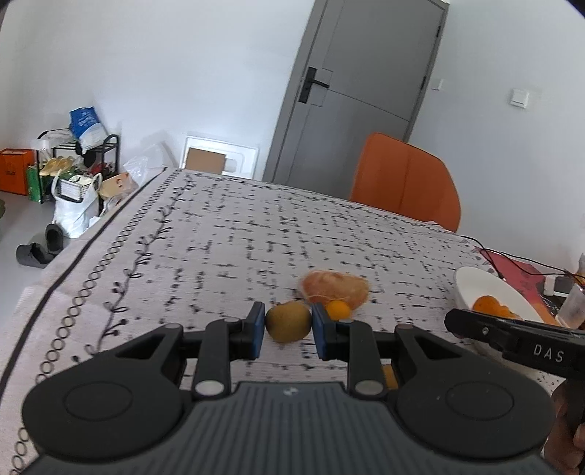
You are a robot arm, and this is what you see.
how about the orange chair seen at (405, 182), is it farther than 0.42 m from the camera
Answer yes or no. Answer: Yes.
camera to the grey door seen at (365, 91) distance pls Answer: Approximately 1.47 m.
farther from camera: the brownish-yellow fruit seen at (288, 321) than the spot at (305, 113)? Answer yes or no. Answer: No.
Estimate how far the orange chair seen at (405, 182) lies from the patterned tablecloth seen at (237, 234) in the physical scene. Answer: Just about 0.71 m.
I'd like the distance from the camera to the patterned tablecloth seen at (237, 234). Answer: Looks like 0.32 m.
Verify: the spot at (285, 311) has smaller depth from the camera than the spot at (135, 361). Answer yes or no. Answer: No.
